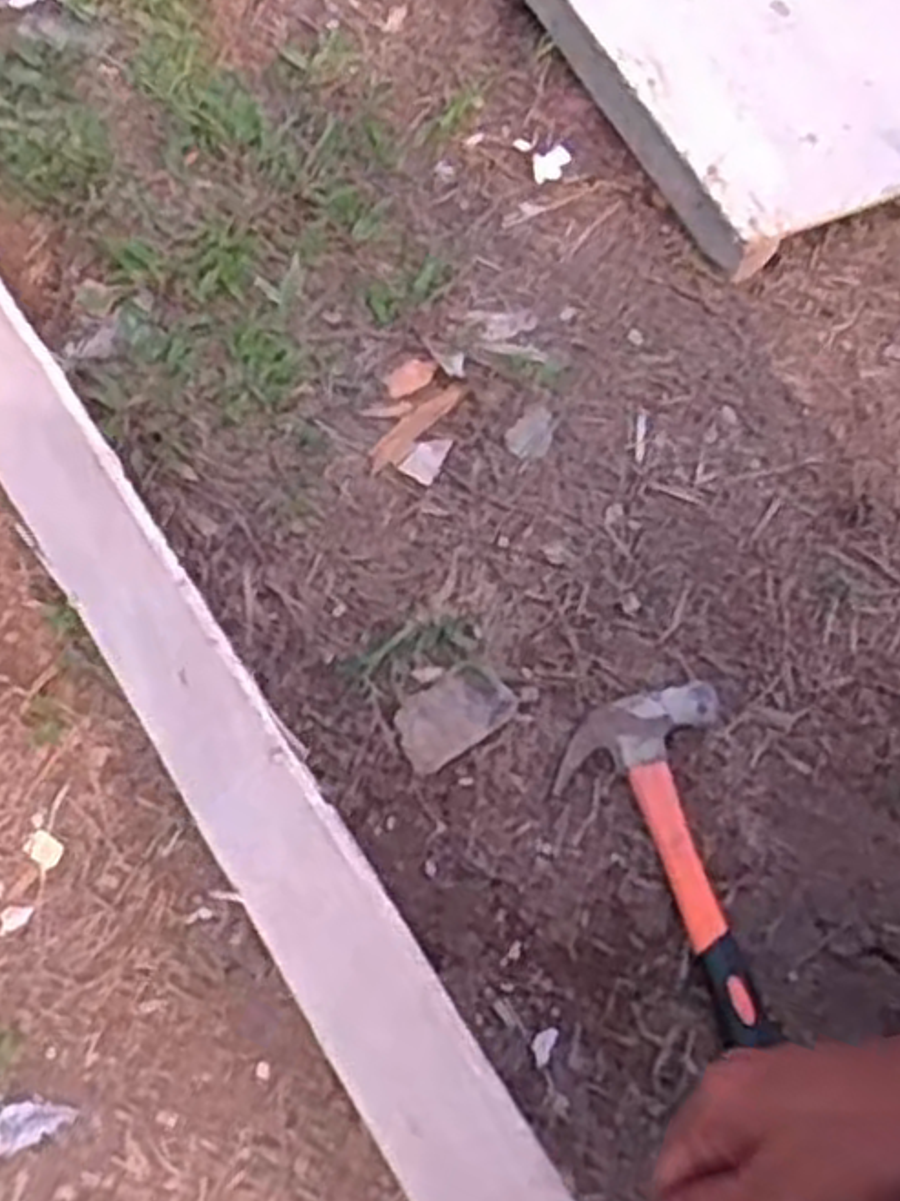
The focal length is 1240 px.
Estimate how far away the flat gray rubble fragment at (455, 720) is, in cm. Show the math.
Opposite edges: (400, 751), (502, 680)
True size: about 7.6 cm
Size in pixels = sqrt((502 - 400)^2 + (751 - 680)^2) = 124 px
Depth = focal length * true size / size in pixels = 1240 * 7.6 / 124 = 76.0 cm
